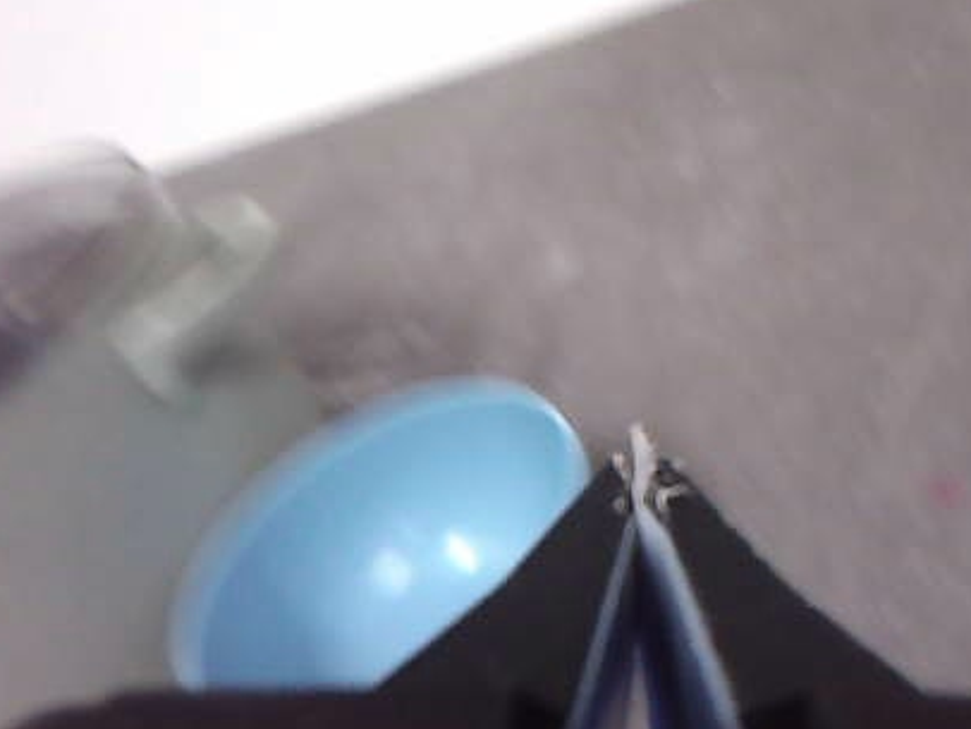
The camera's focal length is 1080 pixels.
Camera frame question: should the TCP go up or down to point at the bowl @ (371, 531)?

Go down to aim at the bowl @ (371, 531).

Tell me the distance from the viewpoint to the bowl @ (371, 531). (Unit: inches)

Estimated at 13.5 inches.

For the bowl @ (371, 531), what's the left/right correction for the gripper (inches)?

Roughly 3.3 inches left for the bowl @ (371, 531).

